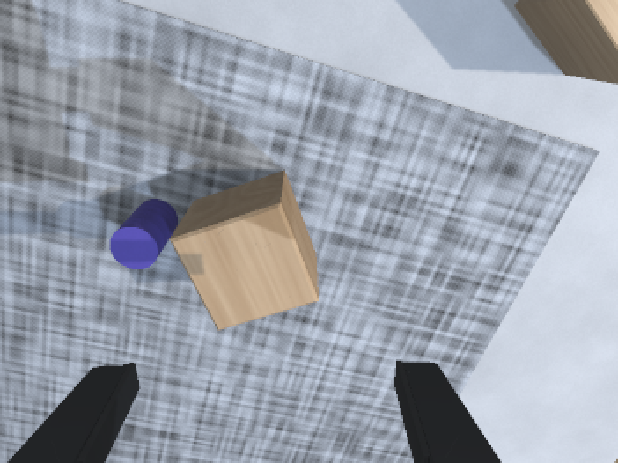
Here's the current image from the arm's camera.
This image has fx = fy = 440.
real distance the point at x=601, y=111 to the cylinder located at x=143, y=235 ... 19 centimeters
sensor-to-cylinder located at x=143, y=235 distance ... 16 centimeters
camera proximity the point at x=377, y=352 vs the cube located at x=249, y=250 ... the cube located at x=249, y=250
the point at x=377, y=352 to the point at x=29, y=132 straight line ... 18 centimeters
